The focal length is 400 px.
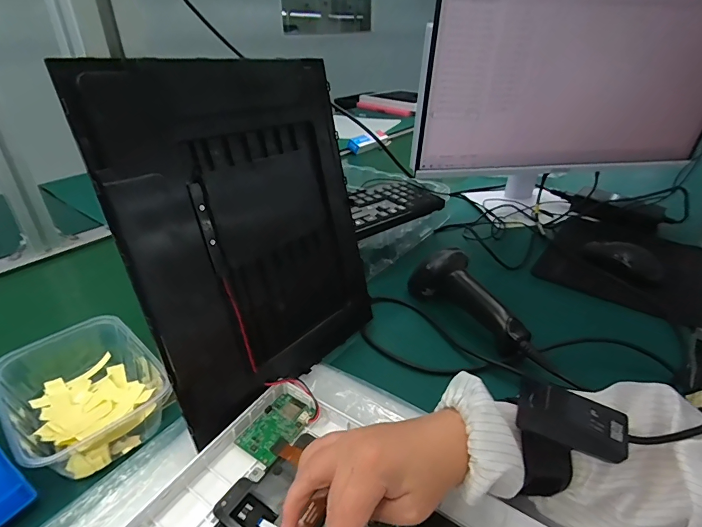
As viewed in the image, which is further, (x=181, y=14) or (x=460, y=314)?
(x=181, y=14)

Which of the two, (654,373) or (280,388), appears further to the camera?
(654,373)

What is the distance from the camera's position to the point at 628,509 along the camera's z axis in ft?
0.848

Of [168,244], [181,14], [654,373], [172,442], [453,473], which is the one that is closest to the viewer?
[453,473]

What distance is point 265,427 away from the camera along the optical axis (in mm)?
349

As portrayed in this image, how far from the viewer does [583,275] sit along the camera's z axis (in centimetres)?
60.3

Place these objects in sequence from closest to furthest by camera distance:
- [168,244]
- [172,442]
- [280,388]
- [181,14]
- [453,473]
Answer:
[453,473], [168,244], [172,442], [280,388], [181,14]

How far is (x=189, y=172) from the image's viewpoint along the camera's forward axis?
0.977ft

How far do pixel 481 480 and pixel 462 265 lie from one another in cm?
29.7

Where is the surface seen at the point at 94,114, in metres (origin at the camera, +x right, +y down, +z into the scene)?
(-0.158, -0.092, 0.247)

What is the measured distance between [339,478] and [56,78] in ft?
0.961

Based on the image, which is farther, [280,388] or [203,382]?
[280,388]

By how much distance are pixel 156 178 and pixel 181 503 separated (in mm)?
237

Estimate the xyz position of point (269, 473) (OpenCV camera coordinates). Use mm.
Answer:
(-63, 163, 312)

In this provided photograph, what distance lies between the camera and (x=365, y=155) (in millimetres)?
1158

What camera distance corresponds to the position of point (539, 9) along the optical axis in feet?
1.905

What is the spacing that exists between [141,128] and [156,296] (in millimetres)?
115

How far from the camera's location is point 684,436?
0.268m

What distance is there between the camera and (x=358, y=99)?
1820mm

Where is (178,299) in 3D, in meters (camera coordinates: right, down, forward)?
(-0.128, 0.027, 0.298)

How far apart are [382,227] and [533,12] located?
0.379 metres

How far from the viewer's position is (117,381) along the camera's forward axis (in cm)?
39.8

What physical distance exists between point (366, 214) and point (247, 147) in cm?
26.5
